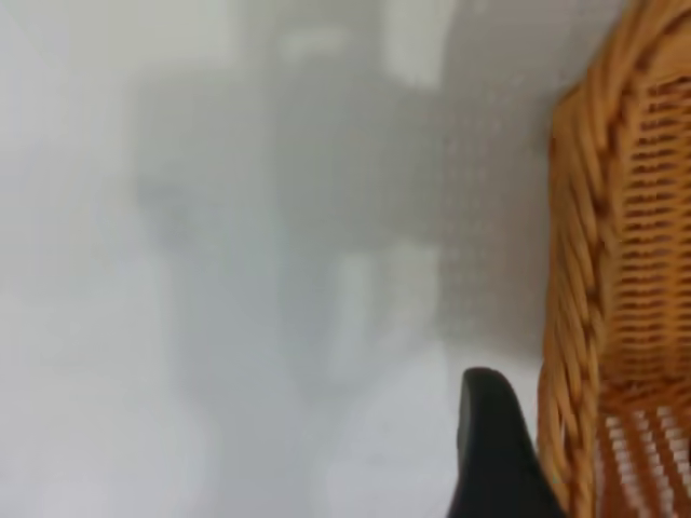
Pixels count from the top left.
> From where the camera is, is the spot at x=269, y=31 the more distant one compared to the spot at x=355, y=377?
no
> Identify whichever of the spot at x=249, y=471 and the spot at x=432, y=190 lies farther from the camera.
the spot at x=249, y=471
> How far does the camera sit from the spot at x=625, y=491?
25.0 cm
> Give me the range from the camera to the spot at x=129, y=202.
24.9 cm
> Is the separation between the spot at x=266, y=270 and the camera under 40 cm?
yes
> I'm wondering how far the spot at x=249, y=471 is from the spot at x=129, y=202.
13.2 cm
